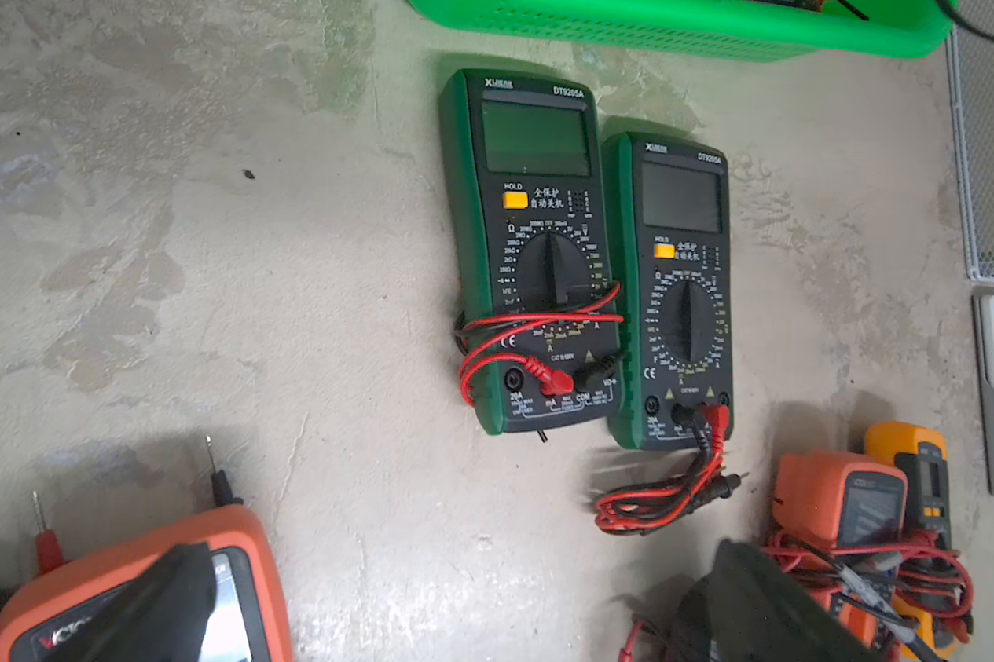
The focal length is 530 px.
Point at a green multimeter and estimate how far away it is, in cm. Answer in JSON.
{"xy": [670, 197], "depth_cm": 30.5}
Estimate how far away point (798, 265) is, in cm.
38.6
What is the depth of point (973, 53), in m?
0.493
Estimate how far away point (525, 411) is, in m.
0.244
